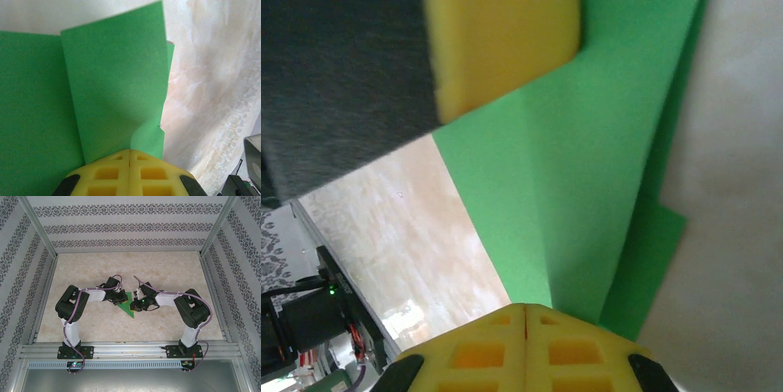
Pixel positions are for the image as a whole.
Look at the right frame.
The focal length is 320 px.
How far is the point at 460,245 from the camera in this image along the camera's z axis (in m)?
0.147

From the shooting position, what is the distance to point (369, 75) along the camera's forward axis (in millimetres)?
51

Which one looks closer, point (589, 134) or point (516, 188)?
point (589, 134)

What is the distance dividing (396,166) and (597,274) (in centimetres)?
13.1

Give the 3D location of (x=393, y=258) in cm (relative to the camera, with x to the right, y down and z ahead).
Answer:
(-9.2, 4.2, 22.8)

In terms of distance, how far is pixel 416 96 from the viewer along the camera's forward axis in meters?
0.053

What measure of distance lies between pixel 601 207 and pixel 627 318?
1.27 inches

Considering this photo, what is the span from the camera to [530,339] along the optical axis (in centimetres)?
7.0

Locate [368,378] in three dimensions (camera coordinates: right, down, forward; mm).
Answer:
(-201, 234, 415)

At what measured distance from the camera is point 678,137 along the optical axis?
0.214 feet

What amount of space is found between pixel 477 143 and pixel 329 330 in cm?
37.3

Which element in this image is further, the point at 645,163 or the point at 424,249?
the point at 424,249

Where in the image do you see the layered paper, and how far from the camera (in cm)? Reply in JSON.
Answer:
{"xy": [587, 187], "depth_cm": 8.5}

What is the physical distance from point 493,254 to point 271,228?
0.653 m

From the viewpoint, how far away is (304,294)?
383mm

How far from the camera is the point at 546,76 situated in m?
0.083

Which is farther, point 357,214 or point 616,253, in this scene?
point 357,214

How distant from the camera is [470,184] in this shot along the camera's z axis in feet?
0.414
